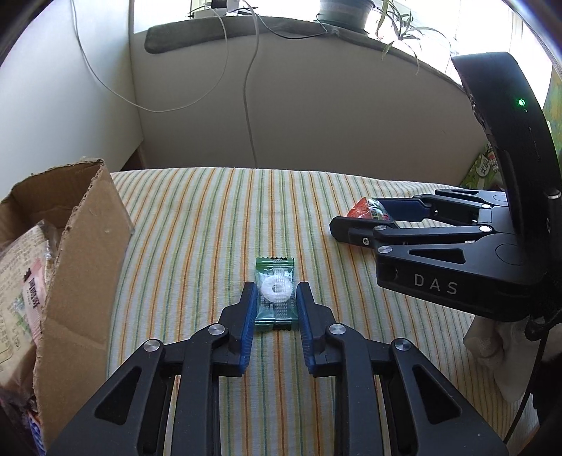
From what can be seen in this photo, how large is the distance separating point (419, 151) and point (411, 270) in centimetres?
68.2

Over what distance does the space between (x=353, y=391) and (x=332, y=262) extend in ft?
0.346

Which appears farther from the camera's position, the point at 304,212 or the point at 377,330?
the point at 304,212

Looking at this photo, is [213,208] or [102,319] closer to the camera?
[102,319]

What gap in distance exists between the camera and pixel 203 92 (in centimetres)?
40.4

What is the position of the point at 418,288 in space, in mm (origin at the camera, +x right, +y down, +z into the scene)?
(59, 23, 74)

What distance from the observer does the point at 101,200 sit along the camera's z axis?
9.5 cm

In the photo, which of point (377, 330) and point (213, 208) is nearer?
point (377, 330)

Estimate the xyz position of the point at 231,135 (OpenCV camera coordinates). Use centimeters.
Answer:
(-11.5, -24.7, 49.9)

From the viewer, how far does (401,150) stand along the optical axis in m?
0.547

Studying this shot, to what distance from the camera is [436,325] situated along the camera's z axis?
0.119 m

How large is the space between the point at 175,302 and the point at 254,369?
61 mm

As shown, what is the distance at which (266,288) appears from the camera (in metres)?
0.125

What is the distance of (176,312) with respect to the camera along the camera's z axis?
11.2 centimetres

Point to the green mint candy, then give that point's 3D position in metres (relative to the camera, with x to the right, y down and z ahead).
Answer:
(274, 294), at (-0.001, 0.036, 0.123)

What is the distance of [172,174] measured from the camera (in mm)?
189

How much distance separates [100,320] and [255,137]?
519 mm

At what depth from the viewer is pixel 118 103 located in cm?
32.2
